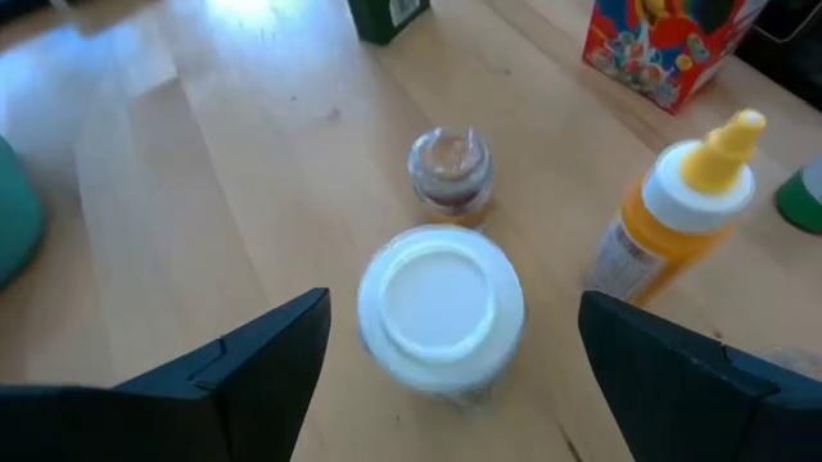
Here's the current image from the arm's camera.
Q1. Relative to the white-lidded jar at pixel column 441, row 302, which way is the yellow squeeze bottle in the photo: right or left?
A1. Right.

Q2. In the picture, would the yellow squeeze bottle be moved right or left to get to the small cork-topped jar at pixel column 450, row 158?
A2. Left.

Q3. Up or down in the image: which way must the yellow squeeze bottle move to reach the white-lidded jar at pixel column 441, row 302?
A3. Down.

Q4. Which way does the white-lidded jar at pixel column 441, row 302 need to move relative to the camera to reach the small cork-topped jar at pixel column 450, row 158, farther or closer?
A4. Farther.

Q5. Which way does the small cork-topped jar at pixel column 450, row 158 have to go in the picture to reach the white-lidded jar at pixel column 441, row 302? Up or down?
A5. Down.

Q6. If the gripper picked up the yellow squeeze bottle, would it bring it closer to the camera or farther from the camera to place it at the small cork-topped jar at pixel column 450, row 158?
A6. Farther.

